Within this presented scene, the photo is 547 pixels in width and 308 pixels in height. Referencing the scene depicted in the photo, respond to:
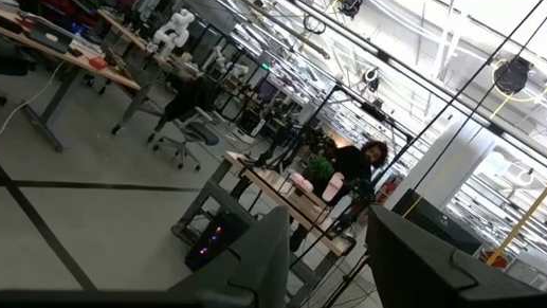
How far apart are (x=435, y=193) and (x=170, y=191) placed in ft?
9.532

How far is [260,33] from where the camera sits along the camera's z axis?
4.921 meters

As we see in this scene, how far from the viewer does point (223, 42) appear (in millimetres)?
4851

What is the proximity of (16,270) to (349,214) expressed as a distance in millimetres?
2256

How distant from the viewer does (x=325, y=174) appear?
3117 millimetres

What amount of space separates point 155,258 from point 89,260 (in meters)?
0.480

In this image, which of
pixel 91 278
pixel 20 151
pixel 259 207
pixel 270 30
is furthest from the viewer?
pixel 270 30

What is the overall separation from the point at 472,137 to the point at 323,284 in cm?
243.0

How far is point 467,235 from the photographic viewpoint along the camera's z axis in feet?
6.968

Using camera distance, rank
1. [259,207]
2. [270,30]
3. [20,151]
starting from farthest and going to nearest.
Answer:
[270,30], [259,207], [20,151]

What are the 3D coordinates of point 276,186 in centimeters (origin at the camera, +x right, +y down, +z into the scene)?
(3.0, 26.5, 276.4)

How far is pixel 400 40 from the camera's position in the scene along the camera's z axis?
14.208 ft

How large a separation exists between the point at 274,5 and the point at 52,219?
3.933 meters

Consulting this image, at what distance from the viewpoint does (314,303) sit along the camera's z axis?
269.2 cm

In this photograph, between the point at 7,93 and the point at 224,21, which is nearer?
the point at 7,93

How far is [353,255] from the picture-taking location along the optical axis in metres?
2.675

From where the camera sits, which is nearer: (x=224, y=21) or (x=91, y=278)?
(x=91, y=278)

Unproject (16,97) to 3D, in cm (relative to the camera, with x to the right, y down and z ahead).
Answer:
(-225.2, -49.1, 312.3)

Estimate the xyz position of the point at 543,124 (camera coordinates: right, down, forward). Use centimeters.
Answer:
(278.6, -30.8, 334.2)

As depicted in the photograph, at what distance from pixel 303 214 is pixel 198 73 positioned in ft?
8.390

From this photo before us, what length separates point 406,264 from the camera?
0.236 feet

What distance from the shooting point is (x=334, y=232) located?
104.84 inches
